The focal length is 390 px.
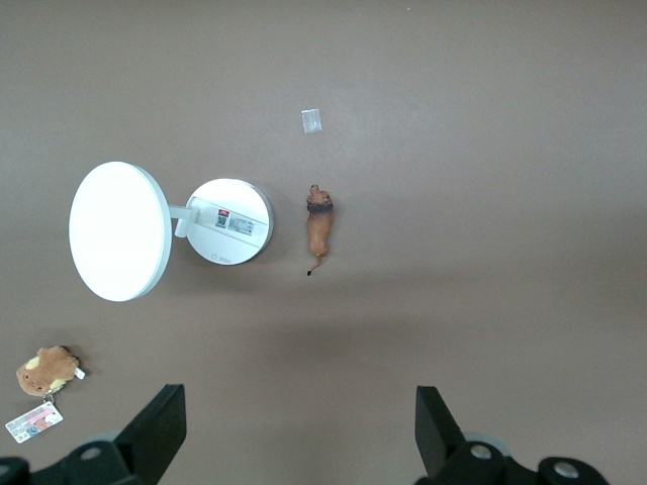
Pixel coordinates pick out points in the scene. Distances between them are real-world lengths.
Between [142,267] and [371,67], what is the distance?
15.63 inches

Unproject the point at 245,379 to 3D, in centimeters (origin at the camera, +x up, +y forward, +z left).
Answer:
(-20.3, 59.7, 12.5)

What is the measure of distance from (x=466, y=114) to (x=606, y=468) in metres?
0.565

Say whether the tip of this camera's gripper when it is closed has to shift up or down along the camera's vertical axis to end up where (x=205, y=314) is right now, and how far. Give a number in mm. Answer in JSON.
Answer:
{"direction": "down", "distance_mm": 40}

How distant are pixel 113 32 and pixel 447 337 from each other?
25.19 inches

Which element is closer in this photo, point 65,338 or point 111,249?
point 111,249

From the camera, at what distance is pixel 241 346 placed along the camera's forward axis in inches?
23.24

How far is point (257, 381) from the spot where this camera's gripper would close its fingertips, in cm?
46.6

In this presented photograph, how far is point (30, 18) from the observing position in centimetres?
54.1

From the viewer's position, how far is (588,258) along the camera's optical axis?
1.805 feet

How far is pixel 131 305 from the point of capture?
0.591 metres

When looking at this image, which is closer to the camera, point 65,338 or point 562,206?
point 562,206

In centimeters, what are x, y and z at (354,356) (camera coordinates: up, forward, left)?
(-16.3, 58.4, -4.1)

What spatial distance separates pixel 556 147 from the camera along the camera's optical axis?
532 millimetres

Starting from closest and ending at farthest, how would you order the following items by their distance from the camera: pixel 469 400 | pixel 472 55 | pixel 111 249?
pixel 111 249, pixel 472 55, pixel 469 400

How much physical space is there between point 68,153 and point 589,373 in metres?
0.827

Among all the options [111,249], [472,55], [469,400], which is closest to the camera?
[111,249]

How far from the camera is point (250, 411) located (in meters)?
0.605

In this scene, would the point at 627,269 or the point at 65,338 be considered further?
the point at 65,338

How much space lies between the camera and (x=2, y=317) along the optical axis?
1.974 feet

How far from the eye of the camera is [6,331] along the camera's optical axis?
23.81 inches

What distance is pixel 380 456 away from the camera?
603mm

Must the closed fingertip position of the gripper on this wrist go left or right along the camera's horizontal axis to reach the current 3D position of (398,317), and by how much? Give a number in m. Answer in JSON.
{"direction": "right", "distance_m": 0.116}

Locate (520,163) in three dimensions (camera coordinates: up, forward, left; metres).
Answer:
(0.115, 0.537, -0.267)

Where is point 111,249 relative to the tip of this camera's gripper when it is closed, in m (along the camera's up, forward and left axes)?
(0.060, 0.162, 0.170)

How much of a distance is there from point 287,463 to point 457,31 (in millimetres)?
678

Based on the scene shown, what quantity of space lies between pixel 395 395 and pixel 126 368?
0.416 m
